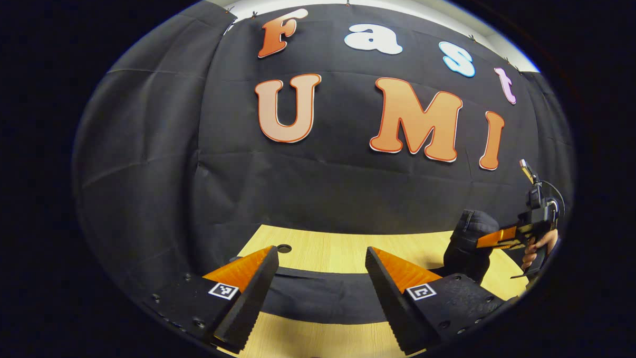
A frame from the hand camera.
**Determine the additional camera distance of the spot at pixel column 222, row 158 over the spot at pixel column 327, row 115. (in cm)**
The spot at pixel column 222, row 158 is farther by 10 cm.

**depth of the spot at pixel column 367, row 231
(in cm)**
71 cm.

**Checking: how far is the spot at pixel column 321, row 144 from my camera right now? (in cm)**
Its depth is about 62 cm.

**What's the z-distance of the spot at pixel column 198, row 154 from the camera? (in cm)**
Somewhere near 63 cm.

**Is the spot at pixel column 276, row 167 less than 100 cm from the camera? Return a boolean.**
True

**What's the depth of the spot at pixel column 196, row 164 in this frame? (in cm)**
Roughly 64 cm.

